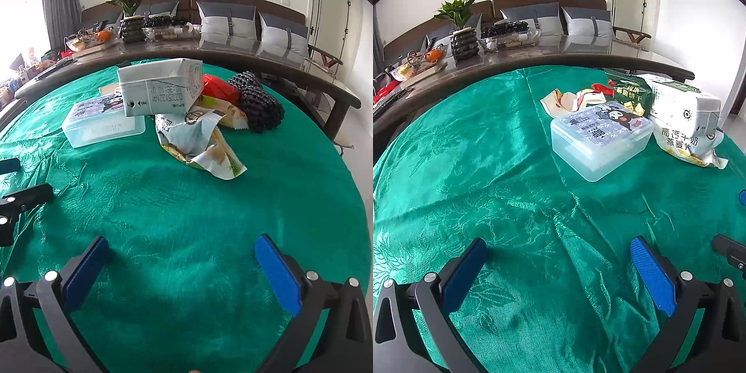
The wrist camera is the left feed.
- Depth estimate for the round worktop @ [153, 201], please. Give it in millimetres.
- About 128 millimetres from the camera.
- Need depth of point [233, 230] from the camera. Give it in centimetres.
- 11 centimetres from the camera.
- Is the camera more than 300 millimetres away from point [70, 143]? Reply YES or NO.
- NO.
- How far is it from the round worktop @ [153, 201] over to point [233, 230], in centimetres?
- About 6 centimetres, straight-line.
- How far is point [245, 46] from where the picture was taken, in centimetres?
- I'd estimate 130 centimetres.
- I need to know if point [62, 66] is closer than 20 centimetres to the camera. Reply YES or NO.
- NO.
